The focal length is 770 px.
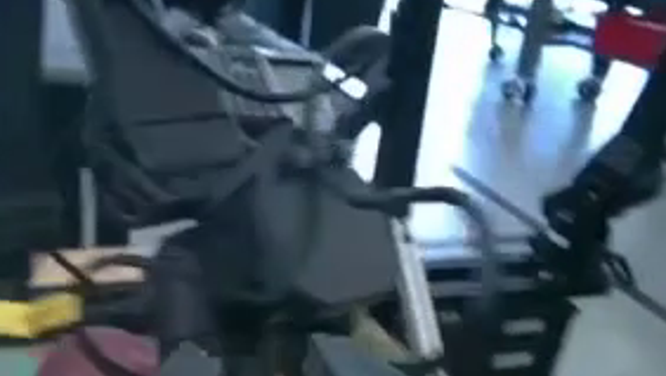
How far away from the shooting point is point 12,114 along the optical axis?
21.96 inches

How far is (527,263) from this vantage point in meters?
0.916

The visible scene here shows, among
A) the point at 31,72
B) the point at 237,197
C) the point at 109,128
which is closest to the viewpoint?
the point at 237,197

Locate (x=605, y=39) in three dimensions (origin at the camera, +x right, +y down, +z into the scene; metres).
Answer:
(1.485, -0.825, 4.674)

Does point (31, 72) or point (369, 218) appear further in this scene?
point (31, 72)

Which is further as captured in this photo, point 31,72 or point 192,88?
point 31,72

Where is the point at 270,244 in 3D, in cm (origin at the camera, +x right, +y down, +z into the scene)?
(-2.4, 2.1, 28.6)

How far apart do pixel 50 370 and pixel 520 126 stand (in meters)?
4.218

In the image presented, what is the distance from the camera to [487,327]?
0.847m

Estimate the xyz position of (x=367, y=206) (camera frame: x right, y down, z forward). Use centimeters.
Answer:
(1.2, 0.8, 31.7)

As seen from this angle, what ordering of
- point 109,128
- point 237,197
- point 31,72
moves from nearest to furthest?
1. point 237,197
2. point 109,128
3. point 31,72

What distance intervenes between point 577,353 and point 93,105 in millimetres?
2337

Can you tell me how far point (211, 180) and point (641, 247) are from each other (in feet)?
10.640

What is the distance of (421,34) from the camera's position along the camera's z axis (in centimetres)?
68.8

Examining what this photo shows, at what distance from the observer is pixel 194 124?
0.378 metres

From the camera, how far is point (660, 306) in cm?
285.3

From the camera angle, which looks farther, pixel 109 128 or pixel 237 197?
pixel 109 128

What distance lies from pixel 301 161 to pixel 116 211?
0.319 ft

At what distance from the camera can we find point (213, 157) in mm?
374

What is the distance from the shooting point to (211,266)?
0.317 meters

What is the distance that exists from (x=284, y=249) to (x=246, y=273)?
1.9 cm

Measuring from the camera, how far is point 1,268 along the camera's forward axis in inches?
24.92

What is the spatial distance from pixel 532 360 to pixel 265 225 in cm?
66.5
